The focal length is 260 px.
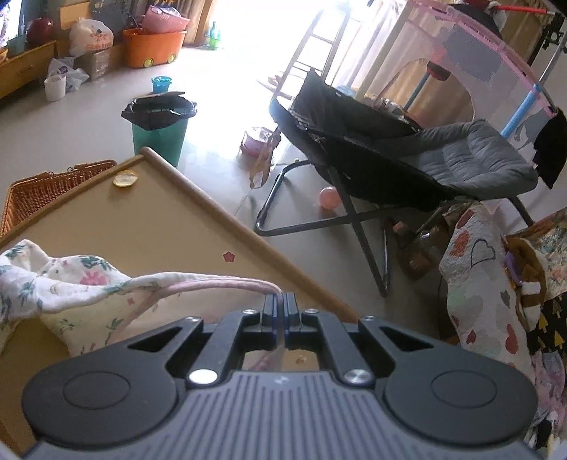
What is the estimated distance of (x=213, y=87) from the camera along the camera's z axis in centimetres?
161.8

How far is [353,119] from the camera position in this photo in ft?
3.013

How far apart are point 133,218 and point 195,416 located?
0.286 metres

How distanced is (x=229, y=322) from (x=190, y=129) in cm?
133.2

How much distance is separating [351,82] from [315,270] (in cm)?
157.2

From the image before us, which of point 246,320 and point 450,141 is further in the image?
point 450,141

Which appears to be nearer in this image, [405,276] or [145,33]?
[405,276]

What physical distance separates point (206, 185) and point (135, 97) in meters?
0.920

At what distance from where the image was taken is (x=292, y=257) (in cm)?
92.0

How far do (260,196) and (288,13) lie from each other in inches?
94.97

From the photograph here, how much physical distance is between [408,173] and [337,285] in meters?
0.475

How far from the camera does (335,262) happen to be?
3.195ft

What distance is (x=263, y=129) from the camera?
1.251 metres

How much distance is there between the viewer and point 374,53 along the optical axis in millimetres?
1415

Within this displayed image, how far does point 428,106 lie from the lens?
1.982 metres

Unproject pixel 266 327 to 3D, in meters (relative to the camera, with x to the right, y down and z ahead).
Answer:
(-0.005, 0.034, 0.095)

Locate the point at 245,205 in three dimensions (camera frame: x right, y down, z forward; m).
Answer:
(-0.136, -0.123, 1.007)

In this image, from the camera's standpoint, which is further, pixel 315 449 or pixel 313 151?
pixel 313 151

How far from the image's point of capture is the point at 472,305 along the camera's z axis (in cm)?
63.9

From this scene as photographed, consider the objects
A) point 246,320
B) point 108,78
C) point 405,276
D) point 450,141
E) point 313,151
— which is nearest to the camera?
point 246,320

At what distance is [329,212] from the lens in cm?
113.7

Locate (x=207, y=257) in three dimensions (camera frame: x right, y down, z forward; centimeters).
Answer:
(-8.1, 2.1, 28.2)

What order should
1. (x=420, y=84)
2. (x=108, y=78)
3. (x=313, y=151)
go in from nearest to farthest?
(x=313, y=151) < (x=108, y=78) < (x=420, y=84)
